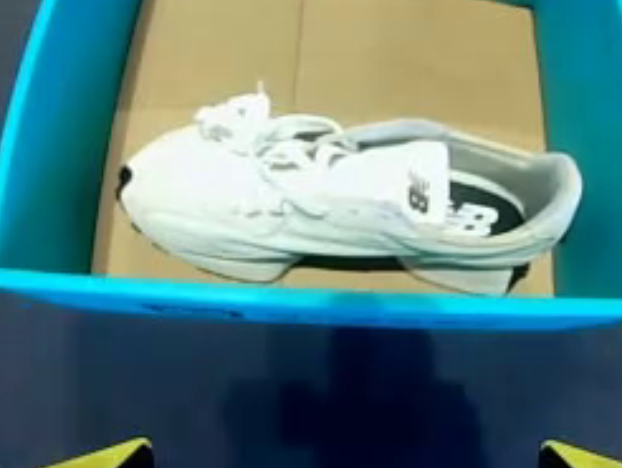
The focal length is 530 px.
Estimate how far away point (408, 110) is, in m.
0.410
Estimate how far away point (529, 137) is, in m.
0.416
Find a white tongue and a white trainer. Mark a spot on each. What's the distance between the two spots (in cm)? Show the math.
White tongue: pixel (405, 173), depth ≈ 29.2 cm
White trainer: pixel (249, 193), depth ≈ 29.9 cm
Offset in the image plane ≈ 8.9 cm
Depth offset = 29.9 − 29.2 = 0.7 cm
Distance = √(offset in the image plane² + depth offset²) = √(8.9² + 0.7²) = 8.9 cm
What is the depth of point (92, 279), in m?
0.232
